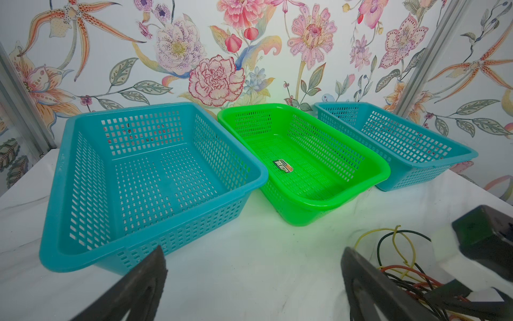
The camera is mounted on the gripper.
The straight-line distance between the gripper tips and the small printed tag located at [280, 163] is 39.2 cm.
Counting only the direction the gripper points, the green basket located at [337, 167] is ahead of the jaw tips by 32.9 cm.
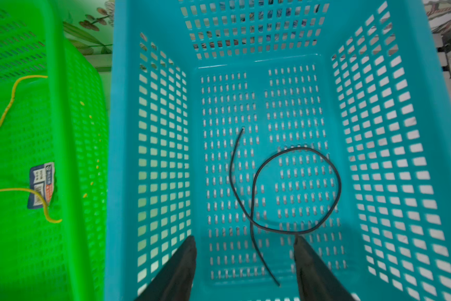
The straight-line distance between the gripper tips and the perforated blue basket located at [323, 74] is 23.6 cm.
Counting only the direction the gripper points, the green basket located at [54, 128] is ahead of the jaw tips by 7.5 cm.
